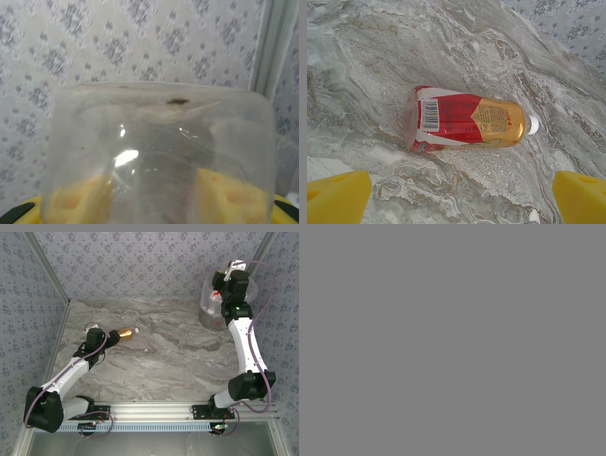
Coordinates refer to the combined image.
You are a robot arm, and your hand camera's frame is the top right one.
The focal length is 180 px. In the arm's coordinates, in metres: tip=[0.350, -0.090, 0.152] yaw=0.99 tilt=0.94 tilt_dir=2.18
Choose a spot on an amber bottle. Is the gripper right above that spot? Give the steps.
Amber bottle: pixel (466, 122)
Going straight down, the gripper lands at: (406, 185)
Offset right in the image: about 0.040 m
Offset up in the image: about 0.060 m
Image right, in the arm's axes = (cos(yaw), sin(yaw)) = (cos(0.99), sin(0.99)) = (0.549, 0.836)
Image up, in the arm's axes = (-sin(yaw), cos(yaw)) = (-0.836, 0.549)
Move = offset right * image right + offset up * image up = 0.040 * (0.549, 0.836) + 0.060 * (-0.836, 0.549) = (-0.028, 0.066) m
New position = tip + move = (0.350, -0.090) + (-0.028, 0.066) = (0.322, -0.024) m
Length of the move = sqrt((-0.028)^2 + 0.066^2) = 0.072 m
Lined up (within 0.02 m)? 0.072 >= 0.02, so no
